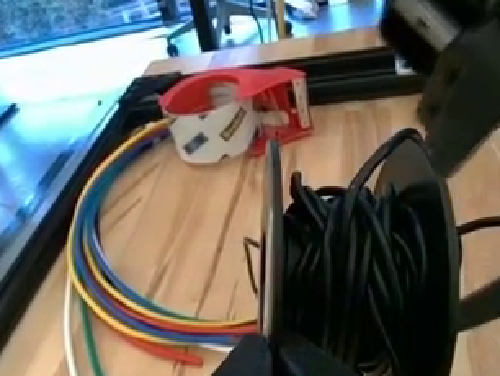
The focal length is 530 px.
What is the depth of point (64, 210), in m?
0.47
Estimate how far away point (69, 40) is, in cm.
342.9
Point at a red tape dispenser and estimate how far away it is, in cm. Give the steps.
Pixel: (232, 108)
Edges: (170, 123), (307, 101)
Apparent size = sqrt((307 - 170)**2 + (123 - 101)**2) = 139 px
True size ~ 12.5 cm
Depth = focal length * true size / apparent size = 530 * 12.5 / 139 = 47.7 cm
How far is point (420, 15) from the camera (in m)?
0.18
